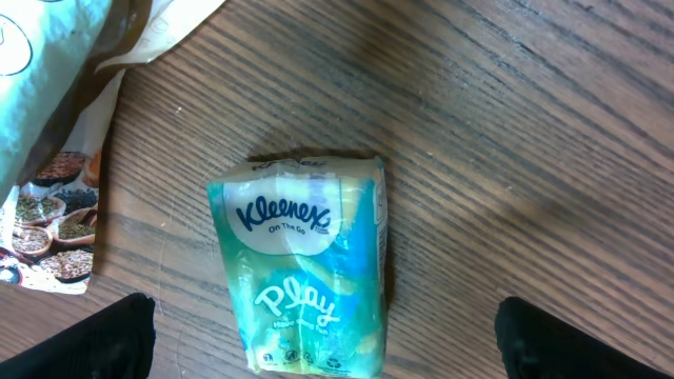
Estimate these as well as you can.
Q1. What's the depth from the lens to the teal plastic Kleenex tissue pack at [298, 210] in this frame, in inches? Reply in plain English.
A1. I'd estimate 4 in.

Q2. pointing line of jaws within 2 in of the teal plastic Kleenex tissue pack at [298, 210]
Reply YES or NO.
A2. YES

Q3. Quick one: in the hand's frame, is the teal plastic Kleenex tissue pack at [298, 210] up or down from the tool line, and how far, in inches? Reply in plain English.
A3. The gripper should go 1 in up.

